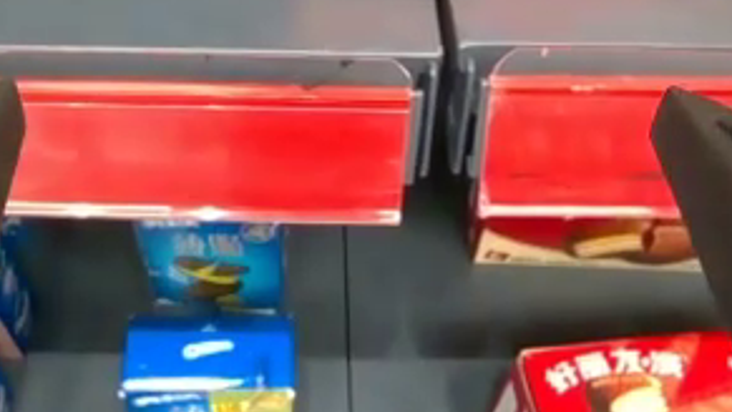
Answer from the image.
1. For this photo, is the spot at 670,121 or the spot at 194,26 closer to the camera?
The spot at 670,121
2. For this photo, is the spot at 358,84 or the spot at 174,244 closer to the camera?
The spot at 358,84
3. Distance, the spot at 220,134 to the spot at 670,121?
12.6 centimeters
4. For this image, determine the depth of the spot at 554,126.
22.3 centimeters
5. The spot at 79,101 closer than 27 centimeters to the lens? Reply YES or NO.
YES
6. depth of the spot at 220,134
21.8 centimeters
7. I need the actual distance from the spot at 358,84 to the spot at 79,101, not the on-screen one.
7.4 centimeters
